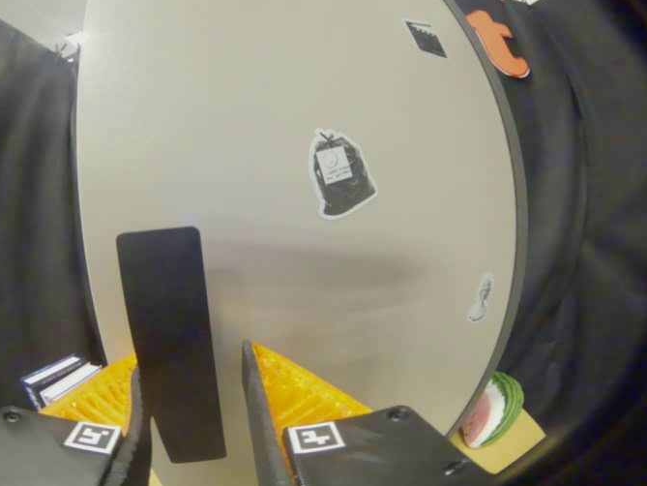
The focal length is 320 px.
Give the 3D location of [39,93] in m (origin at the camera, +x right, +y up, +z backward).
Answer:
(-0.801, 0.519, -0.549)

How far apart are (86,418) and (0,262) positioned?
780 mm

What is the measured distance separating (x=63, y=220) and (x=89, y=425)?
36.63 inches

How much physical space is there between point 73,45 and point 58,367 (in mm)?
1270

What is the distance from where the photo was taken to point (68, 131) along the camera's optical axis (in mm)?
694

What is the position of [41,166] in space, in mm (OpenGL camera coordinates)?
(-761, 241, -591)

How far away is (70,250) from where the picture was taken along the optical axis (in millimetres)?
705

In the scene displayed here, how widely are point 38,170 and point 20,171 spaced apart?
0.064 metres

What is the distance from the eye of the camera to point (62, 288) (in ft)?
2.165

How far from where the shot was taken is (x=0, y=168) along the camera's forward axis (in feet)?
1.472

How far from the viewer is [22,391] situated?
444 mm

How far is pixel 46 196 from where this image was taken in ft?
2.021

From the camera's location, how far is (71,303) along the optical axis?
0.687 metres

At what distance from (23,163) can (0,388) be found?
28.03 inches

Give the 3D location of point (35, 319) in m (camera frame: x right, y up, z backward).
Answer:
(-0.711, -0.262, -0.545)

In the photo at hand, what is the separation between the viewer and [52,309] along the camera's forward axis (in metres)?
0.612

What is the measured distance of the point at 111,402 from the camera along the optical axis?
0.249 feet

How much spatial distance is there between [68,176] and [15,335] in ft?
1.879
